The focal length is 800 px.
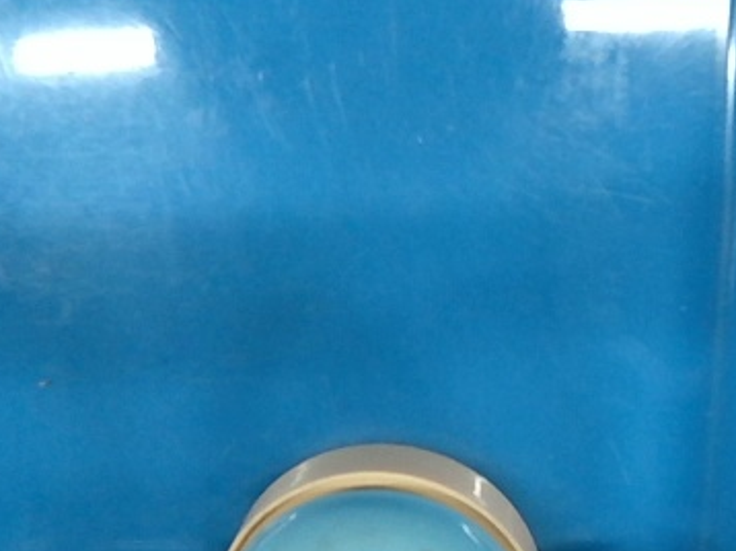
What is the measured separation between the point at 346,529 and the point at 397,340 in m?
0.037

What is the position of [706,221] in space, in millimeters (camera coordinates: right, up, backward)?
(63, 10, -142)

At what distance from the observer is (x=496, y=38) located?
5.62 inches

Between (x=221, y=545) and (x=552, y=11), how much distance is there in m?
0.124

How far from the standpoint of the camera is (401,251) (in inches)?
5.96

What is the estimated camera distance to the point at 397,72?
0.146 m

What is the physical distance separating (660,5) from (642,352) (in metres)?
0.064

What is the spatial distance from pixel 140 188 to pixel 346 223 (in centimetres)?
4.0

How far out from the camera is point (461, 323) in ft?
0.499

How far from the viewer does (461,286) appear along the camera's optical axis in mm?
151

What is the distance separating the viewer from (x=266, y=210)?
0.154 m

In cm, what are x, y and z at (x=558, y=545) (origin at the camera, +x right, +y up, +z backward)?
(3.9, -5.5, -15.7)

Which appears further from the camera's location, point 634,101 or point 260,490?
point 260,490

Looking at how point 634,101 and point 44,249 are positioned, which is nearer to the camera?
point 634,101

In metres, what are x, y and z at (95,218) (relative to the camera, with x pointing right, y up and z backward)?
(-0.052, 0.011, -0.159)

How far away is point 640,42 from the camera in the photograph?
0.139m

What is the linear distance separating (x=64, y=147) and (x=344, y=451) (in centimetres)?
7.9

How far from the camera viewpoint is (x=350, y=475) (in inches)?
5.87

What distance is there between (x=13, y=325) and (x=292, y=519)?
70mm

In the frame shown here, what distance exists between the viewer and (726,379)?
144 millimetres
